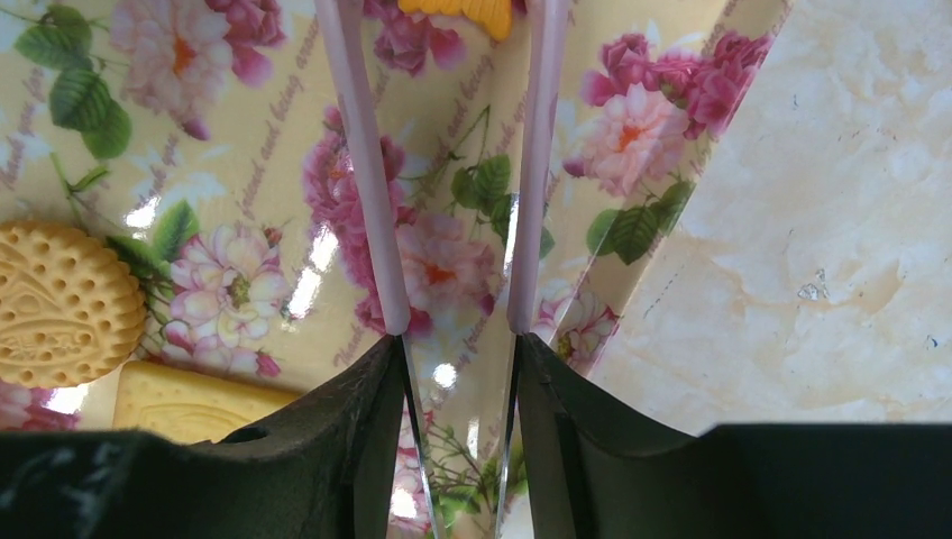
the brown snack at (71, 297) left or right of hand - Left
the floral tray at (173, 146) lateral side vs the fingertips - Left
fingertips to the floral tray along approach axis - 3.0 centimeters
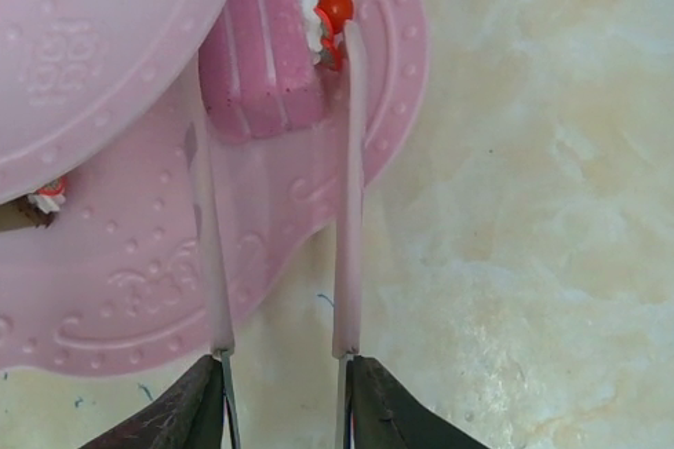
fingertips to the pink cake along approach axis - 7.4 centimeters
